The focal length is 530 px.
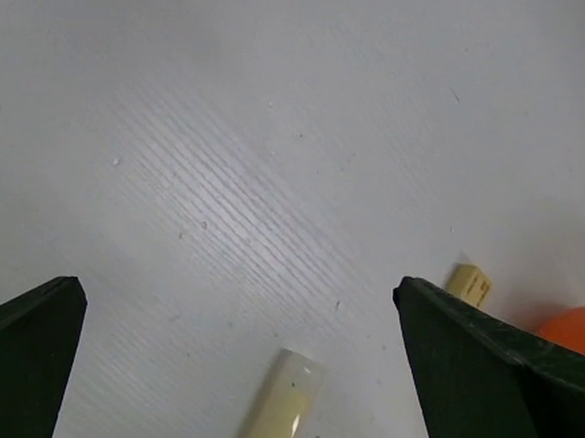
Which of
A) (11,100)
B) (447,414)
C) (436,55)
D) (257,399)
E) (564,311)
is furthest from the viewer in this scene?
(564,311)

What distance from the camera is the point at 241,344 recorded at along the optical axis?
25.7cm

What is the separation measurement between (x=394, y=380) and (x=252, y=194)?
145 mm

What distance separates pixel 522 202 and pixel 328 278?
16.4 centimetres

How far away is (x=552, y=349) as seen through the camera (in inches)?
3.68

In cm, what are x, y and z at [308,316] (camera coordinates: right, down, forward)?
(0.8, 5.1, 27.7)

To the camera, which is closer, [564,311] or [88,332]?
[88,332]

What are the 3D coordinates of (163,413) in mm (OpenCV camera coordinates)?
(-60, 90, 237)

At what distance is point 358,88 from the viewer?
28.7 cm

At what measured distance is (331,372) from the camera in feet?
0.942

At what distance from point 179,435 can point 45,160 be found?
0.139 metres

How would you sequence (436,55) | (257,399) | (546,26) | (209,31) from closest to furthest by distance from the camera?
(209,31) → (257,399) → (436,55) → (546,26)

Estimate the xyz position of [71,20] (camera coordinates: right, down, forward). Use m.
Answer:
(-0.090, -0.081, 0.210)

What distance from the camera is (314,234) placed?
0.276m

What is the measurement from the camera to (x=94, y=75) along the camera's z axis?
21.5 centimetres

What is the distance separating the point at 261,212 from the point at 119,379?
10.2 cm

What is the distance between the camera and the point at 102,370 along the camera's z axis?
22.2 centimetres

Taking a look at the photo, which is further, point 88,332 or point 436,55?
point 436,55

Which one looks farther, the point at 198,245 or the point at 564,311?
the point at 564,311

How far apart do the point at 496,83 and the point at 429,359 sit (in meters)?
0.268

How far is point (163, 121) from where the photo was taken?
23.2 centimetres

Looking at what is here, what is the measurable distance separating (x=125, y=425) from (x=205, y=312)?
6.1cm

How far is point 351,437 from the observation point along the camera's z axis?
0.973 ft
